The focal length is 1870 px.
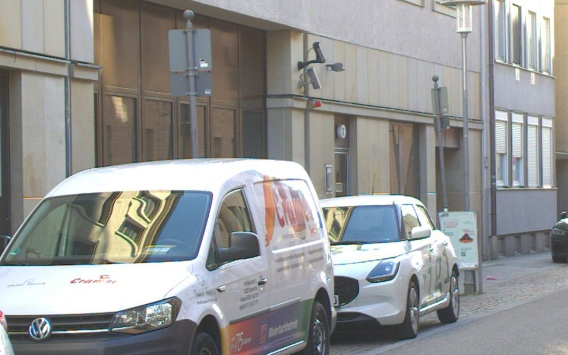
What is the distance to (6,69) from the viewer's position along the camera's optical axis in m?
18.3

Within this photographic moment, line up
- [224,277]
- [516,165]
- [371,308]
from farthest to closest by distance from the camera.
[516,165] > [371,308] > [224,277]

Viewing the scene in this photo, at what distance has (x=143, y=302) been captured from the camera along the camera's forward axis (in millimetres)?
12166

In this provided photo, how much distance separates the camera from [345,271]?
52.4 feet

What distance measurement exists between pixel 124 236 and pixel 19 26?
4.06 m

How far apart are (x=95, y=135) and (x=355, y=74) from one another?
9.84 m

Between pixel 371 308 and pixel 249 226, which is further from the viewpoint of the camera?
pixel 371 308

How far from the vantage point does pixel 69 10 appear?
1964cm

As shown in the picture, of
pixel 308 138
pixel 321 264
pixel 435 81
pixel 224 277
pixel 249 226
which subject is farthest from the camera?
pixel 435 81

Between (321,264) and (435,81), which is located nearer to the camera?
(321,264)

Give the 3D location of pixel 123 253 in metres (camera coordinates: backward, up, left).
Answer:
(-14.54, -0.59, 1.25)

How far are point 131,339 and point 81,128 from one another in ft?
26.7

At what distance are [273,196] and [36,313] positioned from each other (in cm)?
276

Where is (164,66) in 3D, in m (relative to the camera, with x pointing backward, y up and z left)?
(-23.23, 1.37, 1.48)

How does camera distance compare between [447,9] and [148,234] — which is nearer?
[148,234]

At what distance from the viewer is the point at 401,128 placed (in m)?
32.0

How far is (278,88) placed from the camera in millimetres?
27685

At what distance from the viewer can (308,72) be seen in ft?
90.7

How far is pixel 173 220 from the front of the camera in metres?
14.4

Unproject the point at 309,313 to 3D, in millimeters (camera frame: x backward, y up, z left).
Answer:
(-14720, -1062, -205)

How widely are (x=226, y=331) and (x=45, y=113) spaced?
6.56 metres

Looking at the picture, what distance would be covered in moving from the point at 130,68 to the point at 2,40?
4403mm

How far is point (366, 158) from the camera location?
1204 inches
